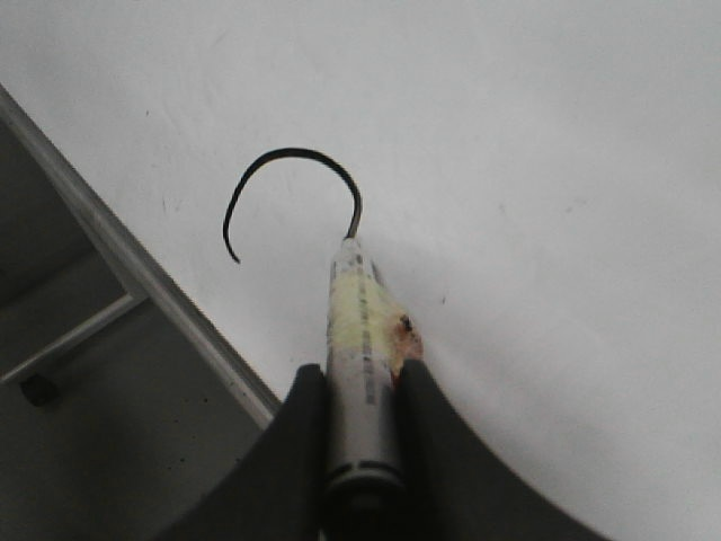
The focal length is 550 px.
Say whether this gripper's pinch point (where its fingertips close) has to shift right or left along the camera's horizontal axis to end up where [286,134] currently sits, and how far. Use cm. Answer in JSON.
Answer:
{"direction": "left", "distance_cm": 3.2}

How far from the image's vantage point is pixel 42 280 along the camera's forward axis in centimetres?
124.7

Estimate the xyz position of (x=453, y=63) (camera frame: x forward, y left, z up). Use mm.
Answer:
(172, -27, 61)

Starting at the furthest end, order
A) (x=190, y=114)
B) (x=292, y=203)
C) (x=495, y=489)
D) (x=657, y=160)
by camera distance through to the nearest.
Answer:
1. (x=190, y=114)
2. (x=292, y=203)
3. (x=657, y=160)
4. (x=495, y=489)

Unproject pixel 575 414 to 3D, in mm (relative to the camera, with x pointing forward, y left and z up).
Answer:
(172, -65, -48)

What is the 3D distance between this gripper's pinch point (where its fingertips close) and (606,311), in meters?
0.083

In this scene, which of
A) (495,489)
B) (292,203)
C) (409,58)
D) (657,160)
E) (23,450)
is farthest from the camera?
(23,450)

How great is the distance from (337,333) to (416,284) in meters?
0.070

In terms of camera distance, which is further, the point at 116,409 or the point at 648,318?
the point at 116,409

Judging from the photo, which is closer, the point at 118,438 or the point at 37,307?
the point at 118,438

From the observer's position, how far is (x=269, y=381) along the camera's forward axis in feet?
0.854

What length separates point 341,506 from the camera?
3.34 inches

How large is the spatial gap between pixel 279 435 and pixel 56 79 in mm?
310

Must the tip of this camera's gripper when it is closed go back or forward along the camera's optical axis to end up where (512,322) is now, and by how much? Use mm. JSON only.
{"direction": "forward", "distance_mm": 61}

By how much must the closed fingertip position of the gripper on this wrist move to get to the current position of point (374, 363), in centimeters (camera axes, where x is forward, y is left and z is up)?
(0.1, -0.1, 0.9)

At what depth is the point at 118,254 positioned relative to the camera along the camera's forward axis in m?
0.309

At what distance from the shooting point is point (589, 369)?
0.166m

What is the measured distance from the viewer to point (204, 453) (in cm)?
112.0

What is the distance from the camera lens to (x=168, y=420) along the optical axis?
115.3 cm

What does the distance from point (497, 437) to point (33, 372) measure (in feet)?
3.995

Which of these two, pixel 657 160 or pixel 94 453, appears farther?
pixel 94 453

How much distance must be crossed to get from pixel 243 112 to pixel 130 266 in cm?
12.6

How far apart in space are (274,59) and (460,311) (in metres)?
0.120

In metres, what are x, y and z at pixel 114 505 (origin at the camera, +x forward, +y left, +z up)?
(1.064, 0.479, -0.471)

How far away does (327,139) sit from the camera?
20.9 centimetres

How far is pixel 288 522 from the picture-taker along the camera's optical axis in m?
0.064

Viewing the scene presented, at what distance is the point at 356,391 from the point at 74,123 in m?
0.283
